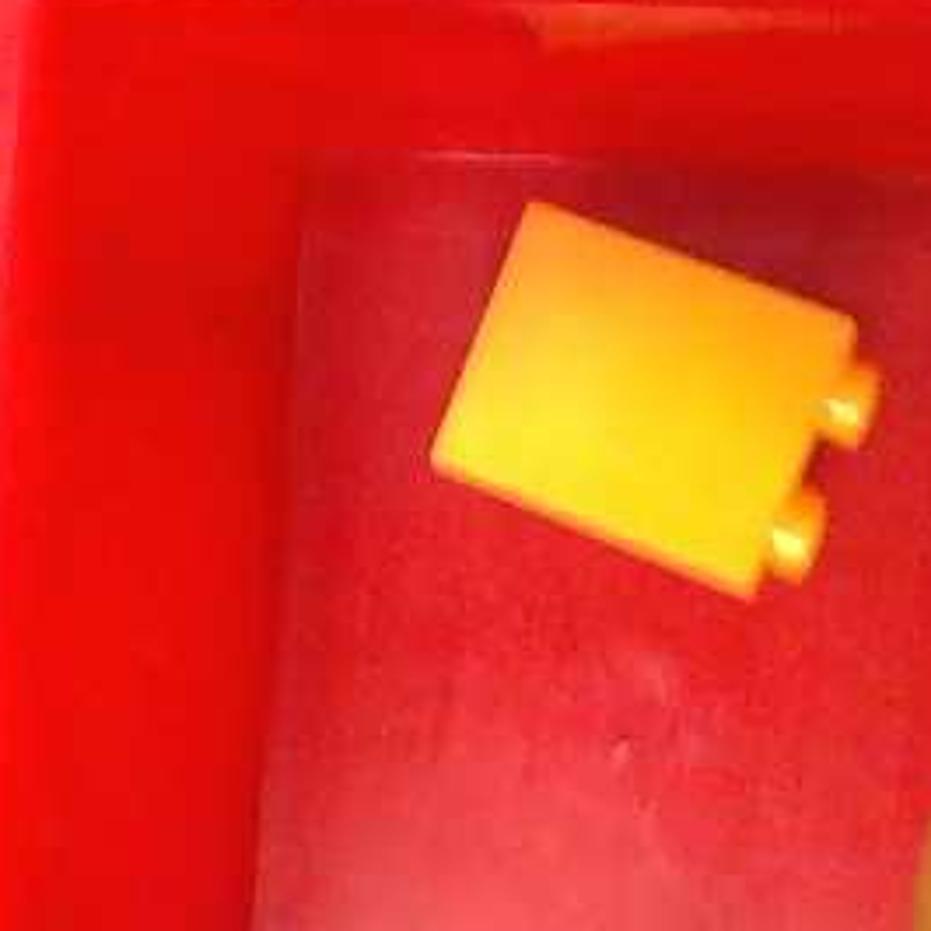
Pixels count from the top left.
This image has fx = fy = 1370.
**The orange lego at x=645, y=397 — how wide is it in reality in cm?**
3.8cm

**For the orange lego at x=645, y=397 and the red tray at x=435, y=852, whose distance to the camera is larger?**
the red tray

